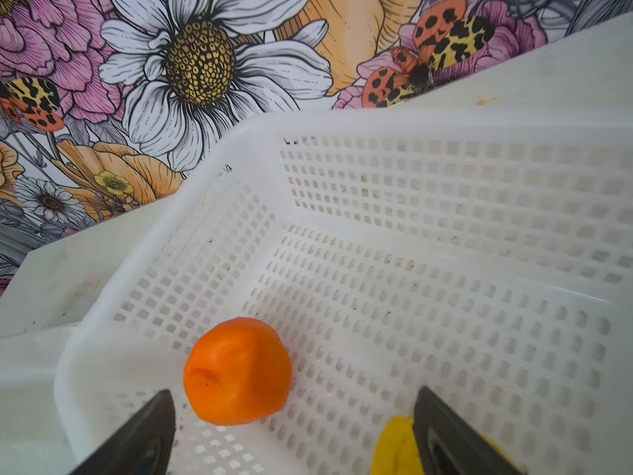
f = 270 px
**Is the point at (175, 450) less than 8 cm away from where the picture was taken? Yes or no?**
no

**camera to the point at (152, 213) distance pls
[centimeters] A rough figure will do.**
45 cm

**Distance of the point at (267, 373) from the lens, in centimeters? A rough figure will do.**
17 cm

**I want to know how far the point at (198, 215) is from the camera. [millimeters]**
243 mm

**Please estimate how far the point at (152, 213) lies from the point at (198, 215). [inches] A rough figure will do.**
11 in

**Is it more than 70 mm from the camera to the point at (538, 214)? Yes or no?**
yes

